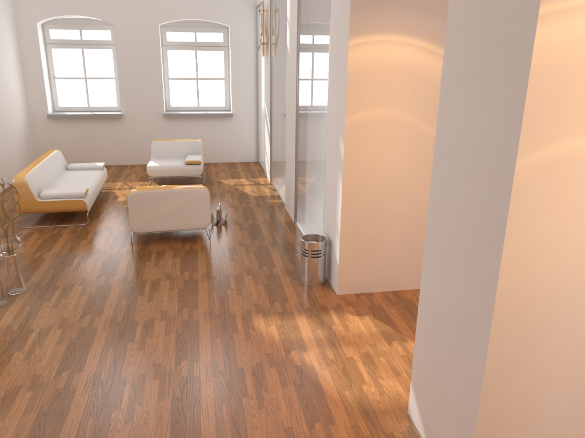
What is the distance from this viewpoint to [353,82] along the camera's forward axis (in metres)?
4.12

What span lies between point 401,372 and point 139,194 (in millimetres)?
3476

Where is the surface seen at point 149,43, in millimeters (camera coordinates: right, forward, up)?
(-2652, 9427, 3280)

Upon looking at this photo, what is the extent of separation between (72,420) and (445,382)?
219cm

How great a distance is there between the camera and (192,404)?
3203mm

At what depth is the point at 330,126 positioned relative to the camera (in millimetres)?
4664

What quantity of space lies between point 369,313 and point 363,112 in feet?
5.61

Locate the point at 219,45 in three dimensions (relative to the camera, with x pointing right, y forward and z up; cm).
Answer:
(-143, 997, 341)

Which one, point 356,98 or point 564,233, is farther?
point 356,98

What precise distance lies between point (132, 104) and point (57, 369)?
712 centimetres

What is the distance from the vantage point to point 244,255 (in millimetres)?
5589

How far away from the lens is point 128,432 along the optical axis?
9.69ft

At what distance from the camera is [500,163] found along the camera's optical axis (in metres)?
2.07

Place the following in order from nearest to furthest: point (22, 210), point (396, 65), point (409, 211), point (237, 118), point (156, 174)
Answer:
point (396, 65), point (409, 211), point (22, 210), point (156, 174), point (237, 118)

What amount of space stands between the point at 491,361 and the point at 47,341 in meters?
3.21

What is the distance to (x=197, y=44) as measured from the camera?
989 centimetres

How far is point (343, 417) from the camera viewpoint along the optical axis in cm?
311

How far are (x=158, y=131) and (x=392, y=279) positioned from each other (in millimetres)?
6700

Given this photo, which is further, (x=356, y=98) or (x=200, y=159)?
(x=200, y=159)

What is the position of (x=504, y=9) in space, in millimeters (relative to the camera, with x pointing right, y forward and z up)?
(835, 1993, 823)

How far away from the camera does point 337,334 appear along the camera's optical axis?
403cm

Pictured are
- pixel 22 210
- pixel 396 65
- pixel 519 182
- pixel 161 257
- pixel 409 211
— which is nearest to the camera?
pixel 519 182
